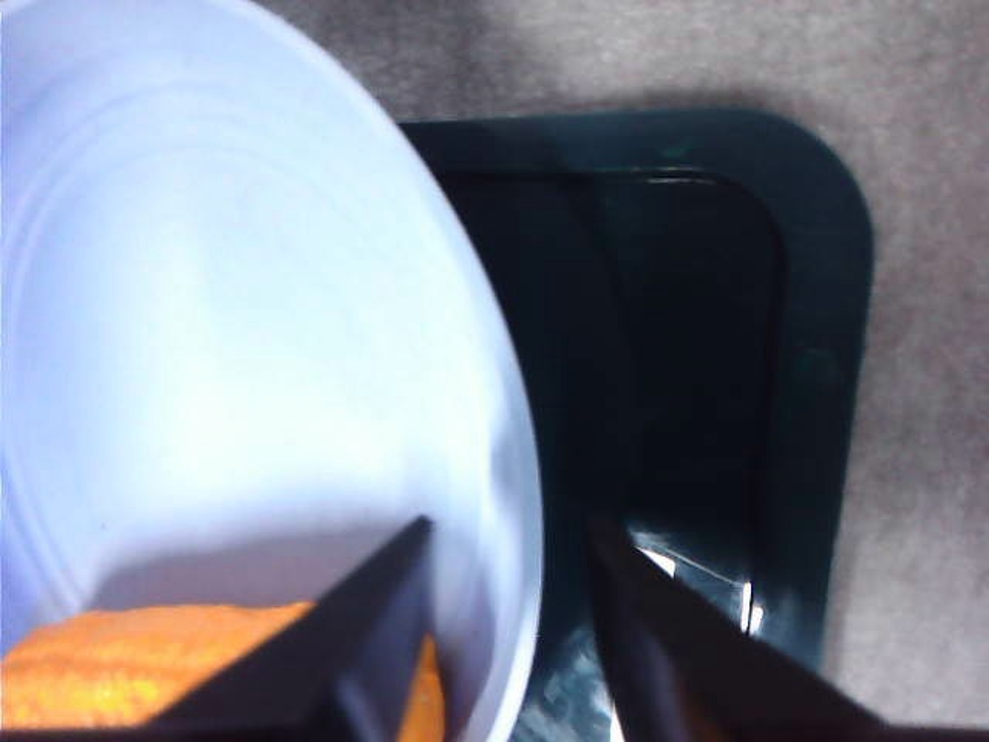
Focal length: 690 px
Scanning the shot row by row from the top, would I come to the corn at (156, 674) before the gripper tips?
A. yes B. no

B

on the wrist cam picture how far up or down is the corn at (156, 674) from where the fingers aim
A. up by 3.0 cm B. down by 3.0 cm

B

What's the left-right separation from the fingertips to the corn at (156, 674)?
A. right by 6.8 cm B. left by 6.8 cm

B

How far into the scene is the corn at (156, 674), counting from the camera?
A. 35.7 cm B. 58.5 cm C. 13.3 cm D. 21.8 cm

C

